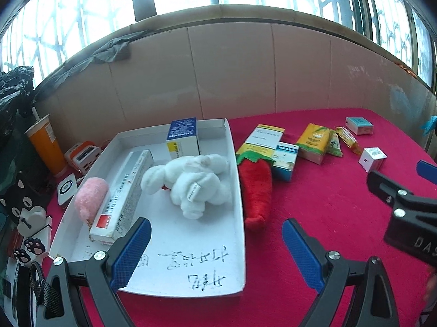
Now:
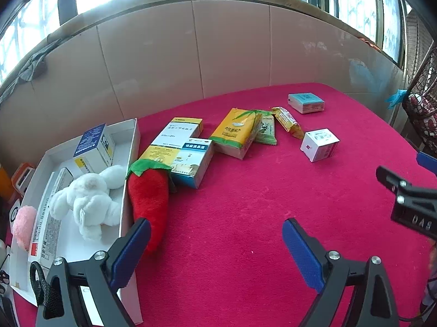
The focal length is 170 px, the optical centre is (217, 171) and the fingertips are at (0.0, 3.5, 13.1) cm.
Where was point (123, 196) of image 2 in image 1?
[238, 177]
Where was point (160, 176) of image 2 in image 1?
[268, 166]
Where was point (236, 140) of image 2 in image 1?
[318, 148]
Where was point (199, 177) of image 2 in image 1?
[292, 173]
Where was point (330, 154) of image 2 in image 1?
[380, 167]
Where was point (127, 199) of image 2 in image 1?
[240, 180]
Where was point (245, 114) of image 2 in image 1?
[322, 129]
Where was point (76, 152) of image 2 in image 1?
[170, 136]
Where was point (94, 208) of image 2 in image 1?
[209, 183]
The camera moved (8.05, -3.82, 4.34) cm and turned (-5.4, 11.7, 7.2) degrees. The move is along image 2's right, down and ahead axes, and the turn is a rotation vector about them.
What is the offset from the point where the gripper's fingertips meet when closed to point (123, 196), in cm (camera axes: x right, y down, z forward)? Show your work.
Same point in image 1: (238, 177)
Lens distortion: too large to triangulate
Depth by eye ~ 15.7 cm
Right of the camera ~ -9.7 cm
Down from the camera ~ 2.6 cm
From the fingertips = (right, down, depth) - fingertips = (-9.7, 2.6, 15.7) - (0.0, 3.5, 13.1) = (-9.7, -0.9, 2.6) cm
Between the fingers? no
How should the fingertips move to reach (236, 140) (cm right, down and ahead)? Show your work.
Same point in image 1: (318, 148)
Lens distortion: too large to triangulate
Depth by eye ~ 21.9 cm
Right of the camera ~ 2.6 cm
Down from the camera ~ -4.1 cm
From the fingertips = (right, down, depth) - fingertips = (2.6, -4.1, 21.9) - (0.0, 3.5, 13.1) = (2.6, -7.6, 8.8) cm
Between the fingers? no
